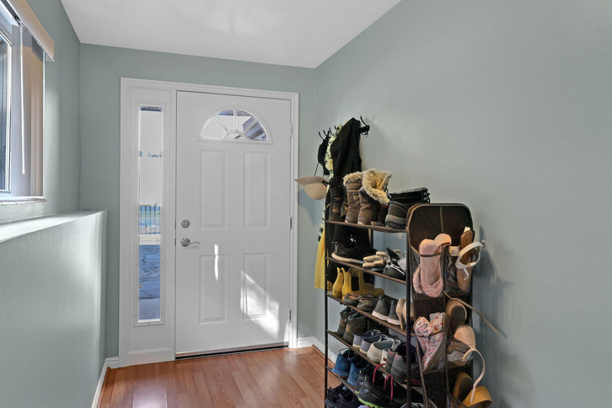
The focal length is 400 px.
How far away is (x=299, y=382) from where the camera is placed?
269 cm

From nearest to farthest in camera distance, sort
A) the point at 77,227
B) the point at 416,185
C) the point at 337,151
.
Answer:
the point at 77,227
the point at 416,185
the point at 337,151

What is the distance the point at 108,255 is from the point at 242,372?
129 centimetres

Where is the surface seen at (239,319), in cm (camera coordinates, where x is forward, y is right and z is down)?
(318, -54, 93)

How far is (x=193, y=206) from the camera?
3.04m

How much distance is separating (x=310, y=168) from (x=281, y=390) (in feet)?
5.58

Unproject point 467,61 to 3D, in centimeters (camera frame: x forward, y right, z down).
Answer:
(178, 71, -63)

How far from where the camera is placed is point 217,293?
3117 mm

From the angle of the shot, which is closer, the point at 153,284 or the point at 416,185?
the point at 416,185

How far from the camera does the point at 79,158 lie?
2738mm

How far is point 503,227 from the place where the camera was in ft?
5.30

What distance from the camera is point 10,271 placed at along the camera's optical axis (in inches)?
33.5

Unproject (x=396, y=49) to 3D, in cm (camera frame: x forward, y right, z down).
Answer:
(228, 51, -89)

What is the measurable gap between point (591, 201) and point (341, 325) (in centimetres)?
146

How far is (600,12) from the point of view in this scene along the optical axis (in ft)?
4.18

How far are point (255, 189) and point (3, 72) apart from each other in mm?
1925

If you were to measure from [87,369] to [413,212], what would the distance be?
1788 mm

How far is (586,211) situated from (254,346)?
8.47 feet

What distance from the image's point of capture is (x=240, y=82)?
3.15 metres

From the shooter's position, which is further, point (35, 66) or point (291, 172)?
point (291, 172)

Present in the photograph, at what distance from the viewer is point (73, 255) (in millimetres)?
1568

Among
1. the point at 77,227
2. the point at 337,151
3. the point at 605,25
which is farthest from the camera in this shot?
the point at 337,151

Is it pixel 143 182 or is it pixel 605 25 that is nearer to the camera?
pixel 605 25
